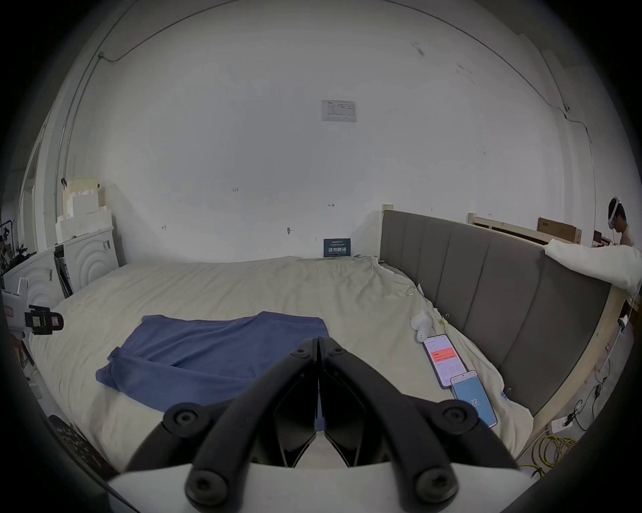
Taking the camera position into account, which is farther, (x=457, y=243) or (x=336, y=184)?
(x=336, y=184)

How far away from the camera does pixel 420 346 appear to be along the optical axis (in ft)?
1.371

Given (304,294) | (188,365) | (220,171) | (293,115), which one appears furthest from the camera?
(220,171)

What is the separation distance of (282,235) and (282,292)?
1.757ft

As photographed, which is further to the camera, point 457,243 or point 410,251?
point 410,251

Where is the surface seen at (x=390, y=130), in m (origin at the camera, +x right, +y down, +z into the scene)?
(0.453, -0.833, 1.022)

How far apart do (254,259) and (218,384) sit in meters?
0.961

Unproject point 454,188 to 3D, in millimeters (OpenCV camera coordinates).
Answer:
(1012, -520, 1150)

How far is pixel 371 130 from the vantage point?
102.1 centimetres

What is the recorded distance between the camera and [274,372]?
6.8 cm

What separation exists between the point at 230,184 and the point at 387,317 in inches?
44.90

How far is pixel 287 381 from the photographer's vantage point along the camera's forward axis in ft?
0.208

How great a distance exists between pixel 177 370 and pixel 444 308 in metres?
0.756

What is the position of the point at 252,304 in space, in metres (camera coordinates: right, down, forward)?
(-0.248, 0.170, 0.642)

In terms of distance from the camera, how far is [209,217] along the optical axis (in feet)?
3.637

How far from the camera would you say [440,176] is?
112.2 centimetres

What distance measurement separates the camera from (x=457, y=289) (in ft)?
1.455

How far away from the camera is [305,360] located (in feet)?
0.258

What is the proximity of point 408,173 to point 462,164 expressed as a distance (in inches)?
21.21

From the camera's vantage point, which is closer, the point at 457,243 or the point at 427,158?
the point at 457,243

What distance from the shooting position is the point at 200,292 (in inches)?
27.85

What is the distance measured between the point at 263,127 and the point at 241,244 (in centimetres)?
77.4

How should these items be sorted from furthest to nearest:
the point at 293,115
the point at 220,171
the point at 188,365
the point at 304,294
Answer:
1. the point at 220,171
2. the point at 293,115
3. the point at 304,294
4. the point at 188,365
